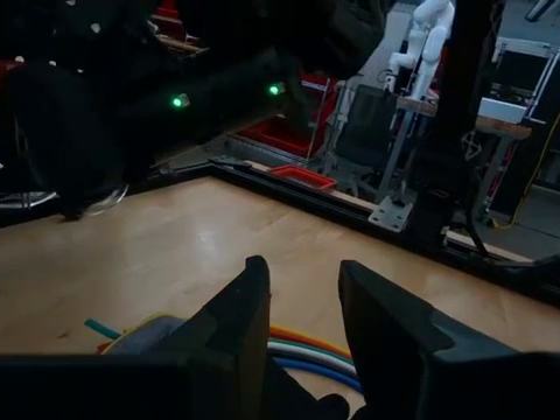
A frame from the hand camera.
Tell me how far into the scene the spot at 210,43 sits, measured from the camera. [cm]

about 22.2 cm

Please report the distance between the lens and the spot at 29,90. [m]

about 0.163 m

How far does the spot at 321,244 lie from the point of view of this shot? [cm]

about 50.6 cm

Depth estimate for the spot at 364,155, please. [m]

about 3.366 m

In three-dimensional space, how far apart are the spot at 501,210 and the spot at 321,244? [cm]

about 382.8 cm

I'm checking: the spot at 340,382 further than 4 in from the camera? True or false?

true

